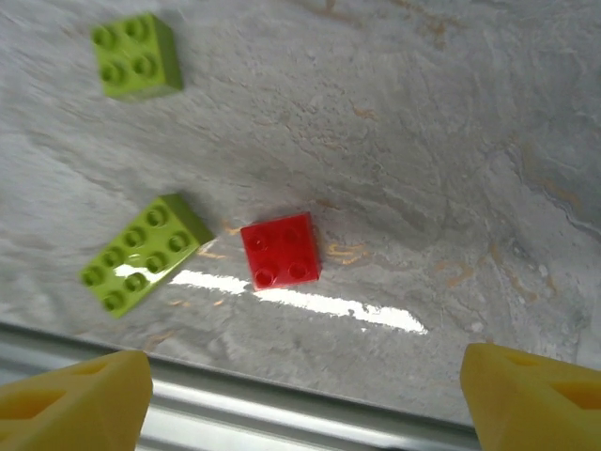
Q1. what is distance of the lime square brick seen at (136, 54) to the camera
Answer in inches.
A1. The camera is separated from the lime square brick seen at (136, 54) by 6.5in.

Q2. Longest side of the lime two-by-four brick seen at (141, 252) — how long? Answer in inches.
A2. Taking its longest dimension, the lime two-by-four brick seen at (141, 252) measures about 2.6in.

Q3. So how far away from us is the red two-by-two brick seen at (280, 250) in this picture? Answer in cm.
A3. In this image, the depth of the red two-by-two brick seen at (280, 250) is roughly 17.1cm.

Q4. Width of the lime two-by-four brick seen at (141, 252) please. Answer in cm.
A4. The lime two-by-four brick seen at (141, 252) is roughly 3.1cm across.

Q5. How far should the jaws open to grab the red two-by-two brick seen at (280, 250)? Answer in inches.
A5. In reality, the red two-by-two brick seen at (280, 250) is 1.3in wide.

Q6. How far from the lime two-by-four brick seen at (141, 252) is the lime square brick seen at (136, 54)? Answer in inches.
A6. distance from the lime square brick seen at (136, 54) to the lime two-by-four brick seen at (141, 252) is roughly 3.6in

